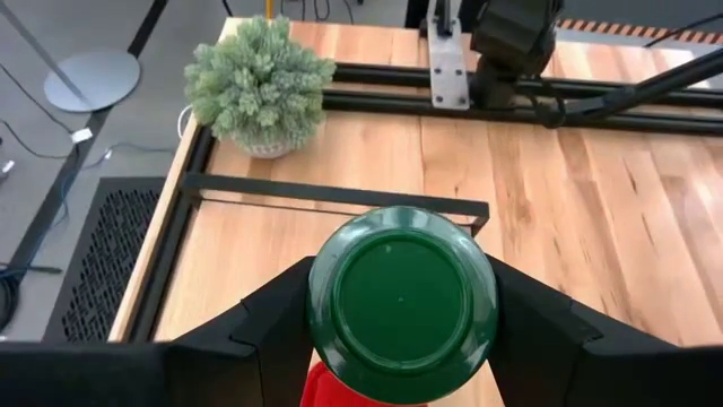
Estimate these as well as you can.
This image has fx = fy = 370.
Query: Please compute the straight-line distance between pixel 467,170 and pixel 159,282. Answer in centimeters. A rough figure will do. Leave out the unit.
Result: 37
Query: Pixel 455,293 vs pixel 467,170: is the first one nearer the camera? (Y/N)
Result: Y
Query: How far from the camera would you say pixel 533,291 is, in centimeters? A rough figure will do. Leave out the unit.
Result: 8
